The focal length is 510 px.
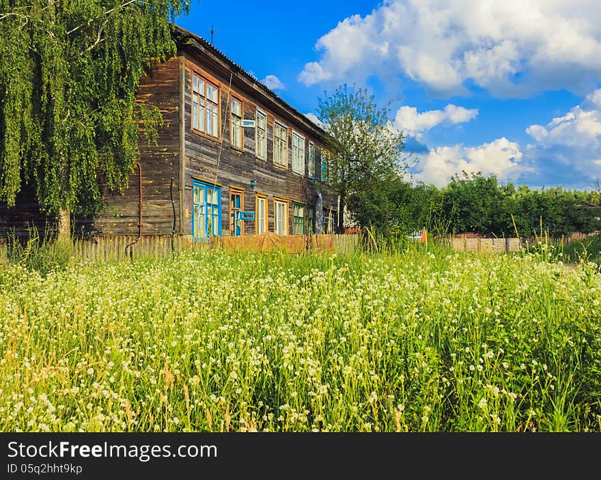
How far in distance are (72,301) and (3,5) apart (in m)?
10.4

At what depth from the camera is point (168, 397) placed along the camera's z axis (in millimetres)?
3611

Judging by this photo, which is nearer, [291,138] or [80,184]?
[80,184]

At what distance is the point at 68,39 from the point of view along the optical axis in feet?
43.7

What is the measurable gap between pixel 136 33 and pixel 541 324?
12753mm

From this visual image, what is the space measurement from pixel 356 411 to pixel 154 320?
2.73 meters

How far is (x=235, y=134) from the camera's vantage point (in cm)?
1739

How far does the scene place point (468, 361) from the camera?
3818 millimetres

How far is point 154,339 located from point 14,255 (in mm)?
7807

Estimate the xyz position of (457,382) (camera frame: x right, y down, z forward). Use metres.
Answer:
(1.08, 0.99, 3.53)

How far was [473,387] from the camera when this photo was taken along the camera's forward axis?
135 inches

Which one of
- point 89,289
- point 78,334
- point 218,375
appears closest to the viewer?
point 218,375

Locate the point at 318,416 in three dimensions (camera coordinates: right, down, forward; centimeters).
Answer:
(11, 104, 300)

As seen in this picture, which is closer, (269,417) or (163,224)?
(269,417)

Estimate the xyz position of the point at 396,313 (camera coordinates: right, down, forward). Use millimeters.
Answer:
(894, 681, 4766)

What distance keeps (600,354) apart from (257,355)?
235 cm

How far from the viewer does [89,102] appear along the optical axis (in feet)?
45.9

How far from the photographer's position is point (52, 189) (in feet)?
42.2

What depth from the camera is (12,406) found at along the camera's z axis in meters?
3.61

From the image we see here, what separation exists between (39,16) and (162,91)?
133 inches

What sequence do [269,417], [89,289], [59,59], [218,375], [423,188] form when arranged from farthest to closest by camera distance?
1. [423,188]
2. [59,59]
3. [89,289]
4. [218,375]
5. [269,417]

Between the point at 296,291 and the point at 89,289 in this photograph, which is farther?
the point at 89,289

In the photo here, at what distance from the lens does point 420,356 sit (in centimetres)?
330
